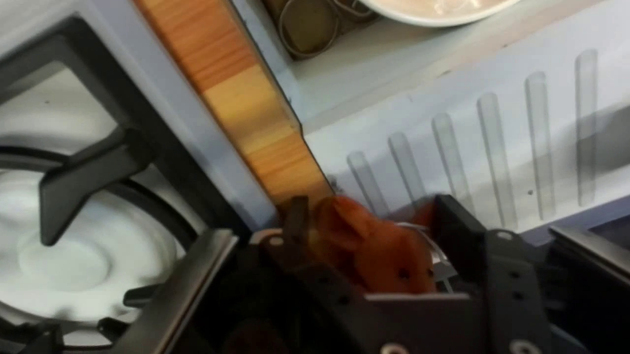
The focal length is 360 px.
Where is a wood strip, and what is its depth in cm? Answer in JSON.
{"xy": [267, 130], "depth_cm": 14.0}
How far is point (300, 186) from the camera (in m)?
0.157
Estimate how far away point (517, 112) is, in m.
0.145
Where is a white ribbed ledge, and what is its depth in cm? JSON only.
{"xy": [468, 167], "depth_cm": 15.8}
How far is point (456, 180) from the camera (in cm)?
16.2
